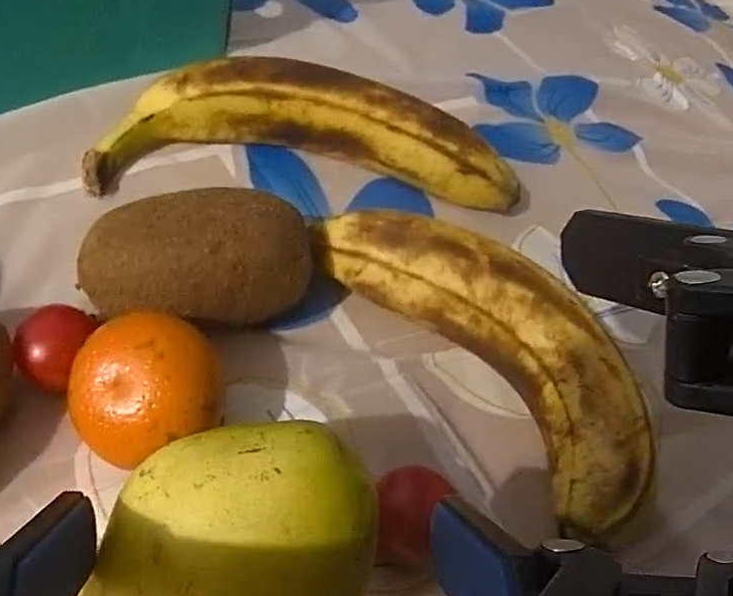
**Question:** I need to know: is the point at column 500, row 6 over 30cm from the camera? (Y/N)
**Answer:** Y

**Question:** The point at column 388, row 551 is how far from the camera?
**Answer:** 18.8cm

**Question:** Guess how far the point at column 693, row 112 is from the lens.
**Answer:** 41.3cm

**Question:** Need to know the nearer one: the point at column 640, row 57 or the point at column 408, row 389.
**Answer:** the point at column 408, row 389

**Question:** distance from camera to the point at column 572, row 457?
**Answer:** 20.7cm

**Question:** Estimate the camera's range to the point at column 266, row 413.
**Answer:** 21.8cm

